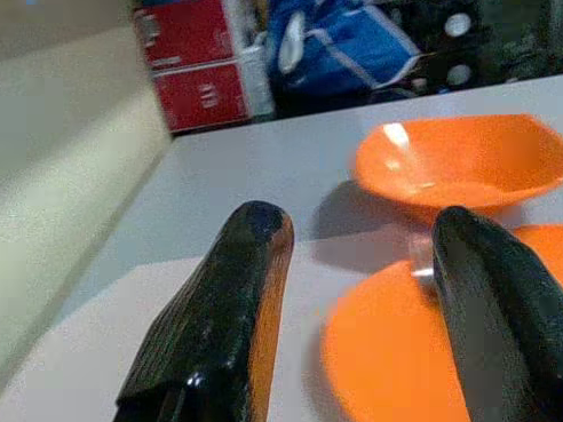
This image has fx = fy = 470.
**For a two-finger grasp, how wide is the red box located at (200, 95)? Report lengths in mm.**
I'd estimate 101 millimetres.

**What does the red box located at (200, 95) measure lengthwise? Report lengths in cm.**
My estimate is 14.3 centimetres.

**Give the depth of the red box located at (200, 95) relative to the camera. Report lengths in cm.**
It's 80.7 centimetres away.

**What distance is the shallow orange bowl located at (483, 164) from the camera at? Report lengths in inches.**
I'd say 18.0 inches.

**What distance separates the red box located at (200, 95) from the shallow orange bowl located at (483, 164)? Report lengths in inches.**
I get 20.8 inches.

